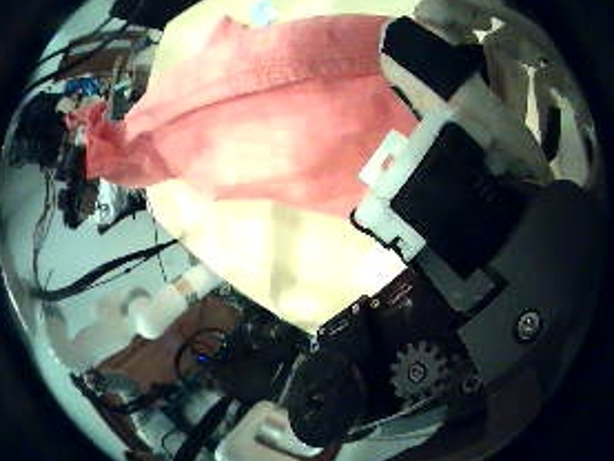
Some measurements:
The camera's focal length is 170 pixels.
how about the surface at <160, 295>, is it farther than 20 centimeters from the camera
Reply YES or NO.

YES.

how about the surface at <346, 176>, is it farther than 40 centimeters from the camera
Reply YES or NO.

NO.

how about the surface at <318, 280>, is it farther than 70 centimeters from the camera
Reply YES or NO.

NO.

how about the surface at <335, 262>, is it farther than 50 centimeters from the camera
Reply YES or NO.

NO.

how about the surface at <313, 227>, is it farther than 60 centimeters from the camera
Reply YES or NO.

NO.

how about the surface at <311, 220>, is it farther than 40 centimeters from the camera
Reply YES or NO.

NO.

